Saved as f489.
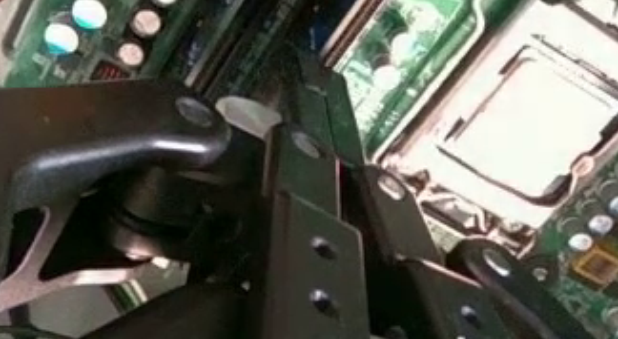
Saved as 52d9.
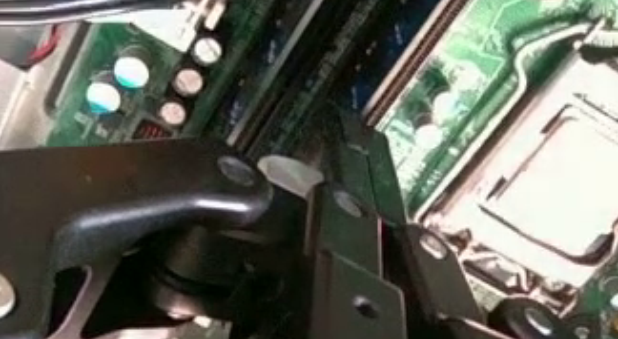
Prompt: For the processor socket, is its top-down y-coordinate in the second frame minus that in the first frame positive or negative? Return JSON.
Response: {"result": "positive"}

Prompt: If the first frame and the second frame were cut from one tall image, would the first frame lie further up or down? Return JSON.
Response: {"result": "down"}

